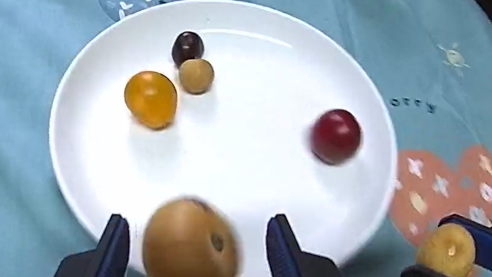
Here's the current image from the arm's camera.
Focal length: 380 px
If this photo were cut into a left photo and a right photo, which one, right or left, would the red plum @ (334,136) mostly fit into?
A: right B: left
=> A
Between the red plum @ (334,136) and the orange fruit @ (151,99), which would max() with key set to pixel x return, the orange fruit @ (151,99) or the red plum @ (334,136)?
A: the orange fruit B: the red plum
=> B
